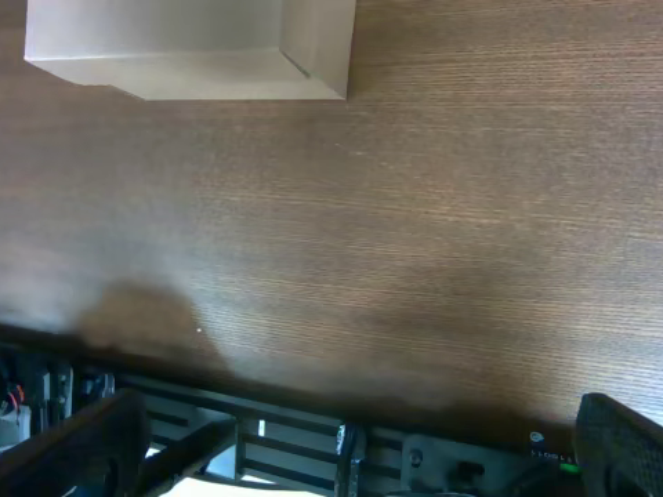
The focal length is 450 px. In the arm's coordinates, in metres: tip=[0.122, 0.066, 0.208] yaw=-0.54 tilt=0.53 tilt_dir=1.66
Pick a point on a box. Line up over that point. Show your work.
Box: pixel (166, 49)
Going straight down, the gripper lands at: (470, 296)
Offset right in the picture ≈ -0.165 m
Offset up in the picture ≈ 0.147 m
Picture right, in the arm's axes = (cos(yaw), sin(yaw)) = (cos(-0.54), sin(-0.54)) = (0.858, -0.514)
Picture up, in the arm's axes = (-sin(yaw), cos(yaw)) = (0.514, 0.858)
Move = offset right * picture right + offset up * picture up = -0.165 * (0.858, -0.514) + 0.147 * (0.514, 0.858) = (-0.066, 0.211) m
Goal = tip + move = (0.122, 0.066) + (-0.066, 0.211) = (0.056, 0.277) m
Distance to move = sqrt((-0.066)^2 + 0.211^2) = 0.221 m
Lined up already (within 0.02 m)? 0.221 >= 0.02, so no
